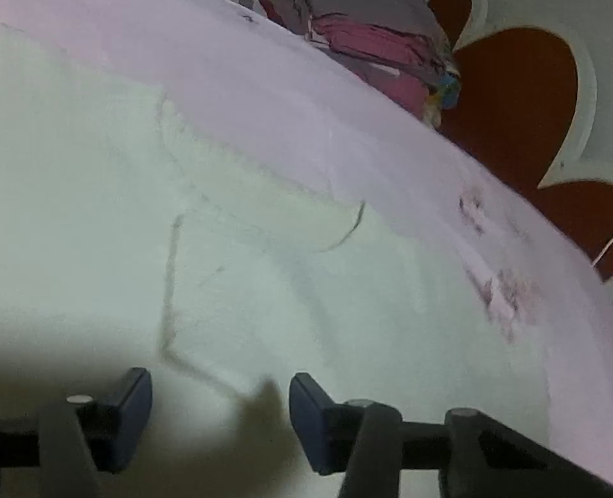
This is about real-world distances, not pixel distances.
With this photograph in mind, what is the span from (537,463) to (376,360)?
15.8 centimetres

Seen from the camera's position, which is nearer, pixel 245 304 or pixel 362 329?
pixel 245 304

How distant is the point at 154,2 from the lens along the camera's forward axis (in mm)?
293

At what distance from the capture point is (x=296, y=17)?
126.4cm

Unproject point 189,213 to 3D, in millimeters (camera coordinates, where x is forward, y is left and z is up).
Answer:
(202, 50, 16)

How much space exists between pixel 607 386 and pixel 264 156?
2.030 ft

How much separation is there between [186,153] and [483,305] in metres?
0.276

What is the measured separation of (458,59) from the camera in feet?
5.043

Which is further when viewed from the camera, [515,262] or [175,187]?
[515,262]

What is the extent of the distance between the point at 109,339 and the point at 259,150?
158 mm

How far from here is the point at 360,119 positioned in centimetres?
41.3

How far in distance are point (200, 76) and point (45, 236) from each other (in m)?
0.164

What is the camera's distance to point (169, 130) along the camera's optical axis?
0.224 metres

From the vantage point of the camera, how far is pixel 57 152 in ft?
0.553

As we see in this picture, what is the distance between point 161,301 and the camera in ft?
0.548

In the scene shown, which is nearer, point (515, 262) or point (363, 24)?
point (515, 262)

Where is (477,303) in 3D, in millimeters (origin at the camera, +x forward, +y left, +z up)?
(373, -141, -43)

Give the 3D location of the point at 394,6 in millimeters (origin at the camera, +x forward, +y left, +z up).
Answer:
(1325, -295, 740)

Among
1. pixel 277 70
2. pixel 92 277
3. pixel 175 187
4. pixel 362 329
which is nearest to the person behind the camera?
pixel 92 277

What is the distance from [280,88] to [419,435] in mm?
289

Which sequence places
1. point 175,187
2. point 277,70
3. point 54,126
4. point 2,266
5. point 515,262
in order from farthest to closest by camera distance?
point 515,262, point 277,70, point 175,187, point 54,126, point 2,266

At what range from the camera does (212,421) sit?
155 mm

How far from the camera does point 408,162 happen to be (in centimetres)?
43.6
